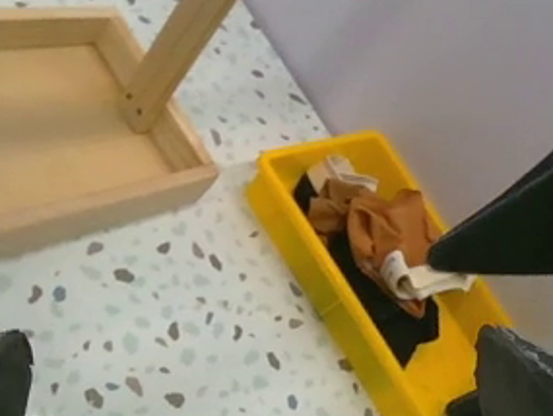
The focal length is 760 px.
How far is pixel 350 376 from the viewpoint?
0.825m

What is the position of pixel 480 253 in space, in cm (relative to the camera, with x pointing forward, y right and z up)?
(32.9, 8.9, -2.0)

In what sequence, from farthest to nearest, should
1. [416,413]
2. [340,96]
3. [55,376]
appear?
[340,96] → [416,413] → [55,376]

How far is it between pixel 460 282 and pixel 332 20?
41.5 centimetres

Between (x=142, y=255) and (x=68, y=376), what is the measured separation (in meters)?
0.156

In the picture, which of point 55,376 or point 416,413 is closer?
point 55,376

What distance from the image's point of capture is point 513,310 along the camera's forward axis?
0.952 metres

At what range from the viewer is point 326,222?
86.4 cm

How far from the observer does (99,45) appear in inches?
34.14

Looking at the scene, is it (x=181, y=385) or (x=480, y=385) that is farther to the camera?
(x=181, y=385)

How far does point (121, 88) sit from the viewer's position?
2.810 feet

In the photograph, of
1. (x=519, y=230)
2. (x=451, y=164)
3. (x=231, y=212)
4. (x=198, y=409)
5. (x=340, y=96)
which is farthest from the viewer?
(x=340, y=96)

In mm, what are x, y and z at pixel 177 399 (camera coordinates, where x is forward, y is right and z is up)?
(684, -89, -172)

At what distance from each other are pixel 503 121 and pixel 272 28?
1.254 ft

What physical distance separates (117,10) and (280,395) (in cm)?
46.2

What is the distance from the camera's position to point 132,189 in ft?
2.379

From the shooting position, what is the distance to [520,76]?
0.892 m

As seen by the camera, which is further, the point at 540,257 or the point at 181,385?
the point at 181,385

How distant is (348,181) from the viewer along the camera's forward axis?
929 millimetres

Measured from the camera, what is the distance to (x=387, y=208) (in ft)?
2.823

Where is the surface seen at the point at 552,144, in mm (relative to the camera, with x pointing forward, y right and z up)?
(882, 325, 74)

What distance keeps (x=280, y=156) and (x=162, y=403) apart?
0.325 metres

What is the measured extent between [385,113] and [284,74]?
16.4 cm
